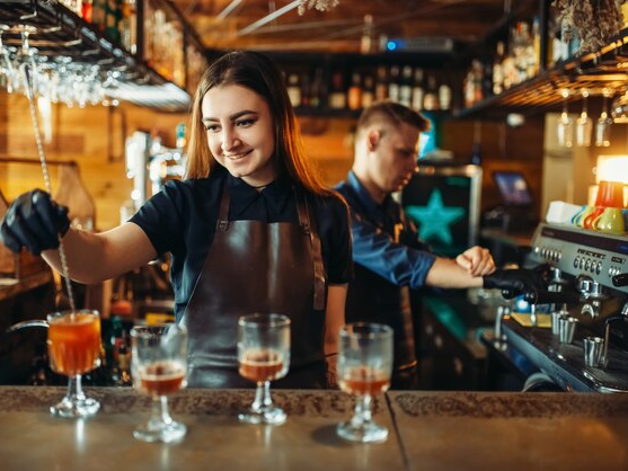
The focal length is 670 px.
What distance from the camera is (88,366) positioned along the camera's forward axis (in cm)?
119

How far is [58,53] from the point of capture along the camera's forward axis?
112 inches

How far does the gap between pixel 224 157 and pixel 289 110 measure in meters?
0.24

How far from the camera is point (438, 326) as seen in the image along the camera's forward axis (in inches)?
162

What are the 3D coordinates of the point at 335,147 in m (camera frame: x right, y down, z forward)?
(0.18, -0.76, 5.69)

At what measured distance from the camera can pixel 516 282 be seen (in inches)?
82.0

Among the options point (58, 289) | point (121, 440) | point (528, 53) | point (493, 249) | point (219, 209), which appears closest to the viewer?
point (121, 440)

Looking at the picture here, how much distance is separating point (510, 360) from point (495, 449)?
148 centimetres

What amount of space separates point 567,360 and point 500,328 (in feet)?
2.64

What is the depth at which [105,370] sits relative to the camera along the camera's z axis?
2.50 m

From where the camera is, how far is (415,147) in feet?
9.06

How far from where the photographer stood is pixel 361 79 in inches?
222

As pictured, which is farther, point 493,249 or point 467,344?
point 493,249

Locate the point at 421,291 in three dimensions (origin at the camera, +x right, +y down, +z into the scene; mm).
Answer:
(524, 273, 3270)

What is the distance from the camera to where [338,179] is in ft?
18.6

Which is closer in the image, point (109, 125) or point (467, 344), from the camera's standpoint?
point (467, 344)

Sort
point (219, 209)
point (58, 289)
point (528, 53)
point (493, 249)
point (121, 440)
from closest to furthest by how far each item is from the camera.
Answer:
1. point (121, 440)
2. point (219, 209)
3. point (58, 289)
4. point (528, 53)
5. point (493, 249)

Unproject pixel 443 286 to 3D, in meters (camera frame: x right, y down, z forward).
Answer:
(0.46, 0.18, 2.37)

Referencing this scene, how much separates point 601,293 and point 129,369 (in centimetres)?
166

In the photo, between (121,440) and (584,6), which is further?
(584,6)

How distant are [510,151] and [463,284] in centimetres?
371

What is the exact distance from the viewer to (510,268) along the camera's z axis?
227 cm

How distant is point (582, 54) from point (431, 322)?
2.25 m
